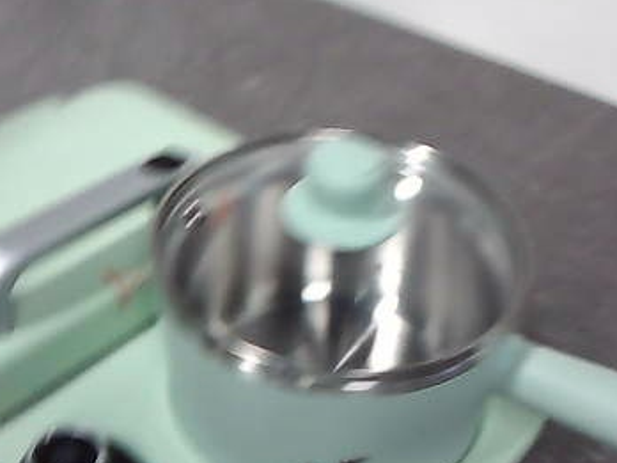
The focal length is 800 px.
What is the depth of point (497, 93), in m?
0.744
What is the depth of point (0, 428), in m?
0.364
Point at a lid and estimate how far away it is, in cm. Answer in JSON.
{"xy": [421, 258], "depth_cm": 37.0}
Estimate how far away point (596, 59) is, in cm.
73.8
